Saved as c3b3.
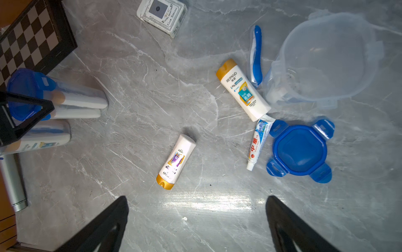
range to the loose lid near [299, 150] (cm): 26
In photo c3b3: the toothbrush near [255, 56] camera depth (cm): 28
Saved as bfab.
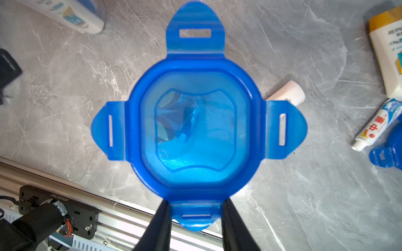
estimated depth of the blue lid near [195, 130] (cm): 8
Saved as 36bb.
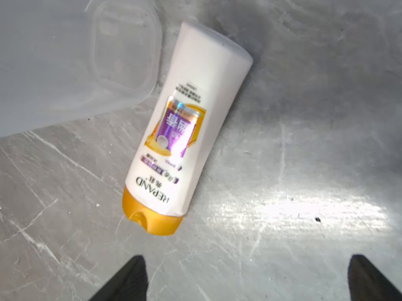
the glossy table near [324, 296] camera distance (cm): 15
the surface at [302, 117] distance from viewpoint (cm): 13
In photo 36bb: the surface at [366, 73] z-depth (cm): 11
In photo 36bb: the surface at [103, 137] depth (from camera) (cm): 21
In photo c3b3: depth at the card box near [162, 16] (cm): 32
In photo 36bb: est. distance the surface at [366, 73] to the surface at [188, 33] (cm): 9
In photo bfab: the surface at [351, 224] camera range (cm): 26
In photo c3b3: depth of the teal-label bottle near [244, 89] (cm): 27
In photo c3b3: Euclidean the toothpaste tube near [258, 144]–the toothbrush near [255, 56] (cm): 16
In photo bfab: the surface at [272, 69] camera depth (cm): 25
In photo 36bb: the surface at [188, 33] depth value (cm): 12
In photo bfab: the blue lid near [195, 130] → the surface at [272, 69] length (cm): 23
